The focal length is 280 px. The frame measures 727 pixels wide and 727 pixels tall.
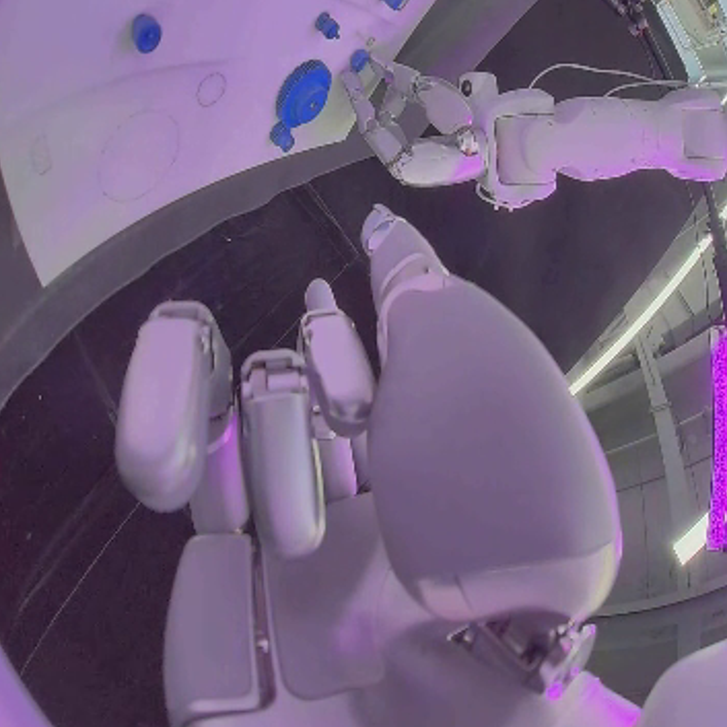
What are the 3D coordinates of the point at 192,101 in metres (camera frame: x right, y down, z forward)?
(-0.127, -0.140, 0.143)

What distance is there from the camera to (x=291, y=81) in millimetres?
195

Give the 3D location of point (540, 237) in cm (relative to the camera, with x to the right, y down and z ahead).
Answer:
(68.0, -38.3, 89.0)

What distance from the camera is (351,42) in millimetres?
205

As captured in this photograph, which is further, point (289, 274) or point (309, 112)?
point (289, 274)

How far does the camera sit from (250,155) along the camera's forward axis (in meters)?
0.247

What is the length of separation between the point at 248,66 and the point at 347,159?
0.325 m

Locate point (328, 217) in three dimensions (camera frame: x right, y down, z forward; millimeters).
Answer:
(-142, -440, 1004)

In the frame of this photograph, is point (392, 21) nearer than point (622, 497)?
Yes

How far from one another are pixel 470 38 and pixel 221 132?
47.9cm

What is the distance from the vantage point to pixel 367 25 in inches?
7.71

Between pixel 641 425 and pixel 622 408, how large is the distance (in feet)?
0.784

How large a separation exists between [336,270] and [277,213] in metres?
0.273

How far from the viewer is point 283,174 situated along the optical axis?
33.2cm

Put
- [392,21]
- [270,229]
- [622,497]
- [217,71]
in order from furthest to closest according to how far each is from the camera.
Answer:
[622,497] > [270,229] > [392,21] > [217,71]

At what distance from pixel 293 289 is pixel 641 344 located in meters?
2.821

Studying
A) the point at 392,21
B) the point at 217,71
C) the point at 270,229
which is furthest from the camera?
the point at 270,229

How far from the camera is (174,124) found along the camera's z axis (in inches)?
5.73

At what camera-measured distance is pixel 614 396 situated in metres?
1.869

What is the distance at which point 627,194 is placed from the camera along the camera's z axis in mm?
713

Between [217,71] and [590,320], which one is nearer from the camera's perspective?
[217,71]

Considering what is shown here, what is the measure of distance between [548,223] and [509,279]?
24.2cm

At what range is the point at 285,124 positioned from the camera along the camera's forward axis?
23.0 centimetres
